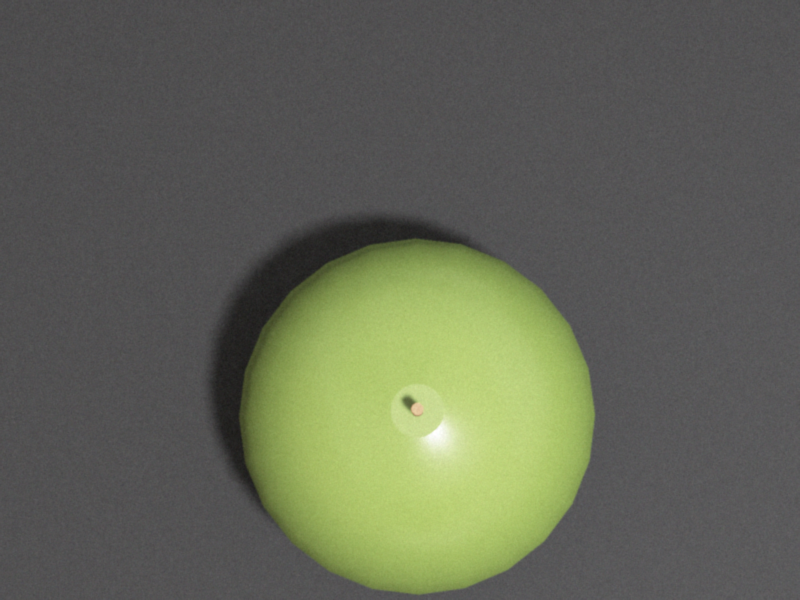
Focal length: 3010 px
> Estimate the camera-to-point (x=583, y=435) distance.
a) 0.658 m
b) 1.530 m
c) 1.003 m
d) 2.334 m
a) 0.658 m
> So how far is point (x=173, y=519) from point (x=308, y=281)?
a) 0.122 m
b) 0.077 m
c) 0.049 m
b) 0.077 m
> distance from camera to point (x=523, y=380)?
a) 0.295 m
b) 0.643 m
b) 0.643 m
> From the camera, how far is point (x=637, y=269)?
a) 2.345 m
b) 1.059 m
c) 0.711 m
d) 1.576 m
c) 0.711 m
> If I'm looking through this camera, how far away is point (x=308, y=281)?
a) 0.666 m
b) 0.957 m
a) 0.666 m
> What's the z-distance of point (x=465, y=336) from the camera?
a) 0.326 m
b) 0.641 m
b) 0.641 m
